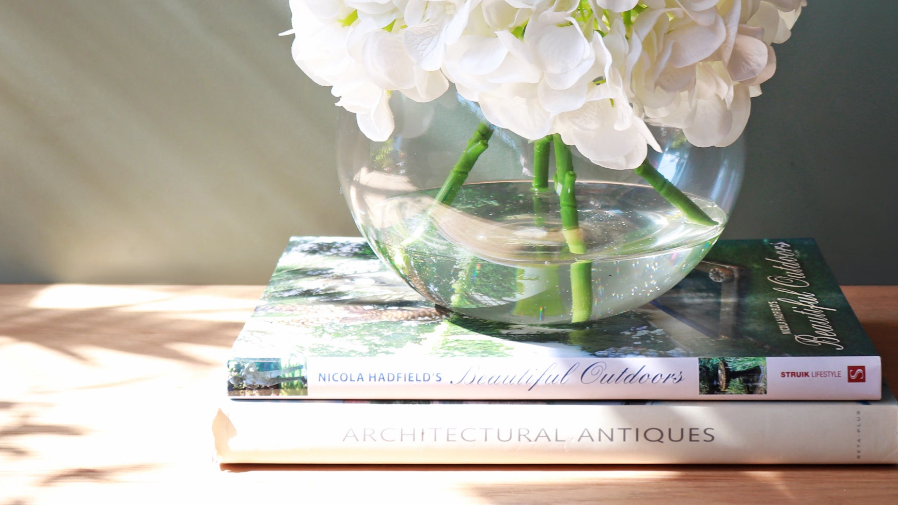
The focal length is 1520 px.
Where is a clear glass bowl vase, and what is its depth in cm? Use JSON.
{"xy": [531, 216], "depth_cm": 70.6}
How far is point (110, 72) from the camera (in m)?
0.902
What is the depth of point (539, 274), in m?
0.700
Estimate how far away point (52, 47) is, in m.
0.899
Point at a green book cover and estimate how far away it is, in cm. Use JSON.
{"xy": [603, 358], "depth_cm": 68.7}
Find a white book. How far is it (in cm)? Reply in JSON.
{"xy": [557, 433], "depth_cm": 68.3}
